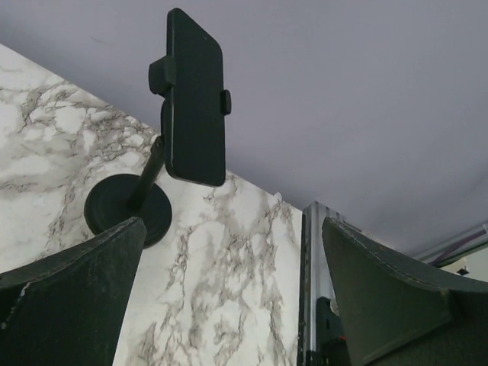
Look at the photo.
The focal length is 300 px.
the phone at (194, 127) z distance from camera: 9.7 inches
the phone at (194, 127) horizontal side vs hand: left
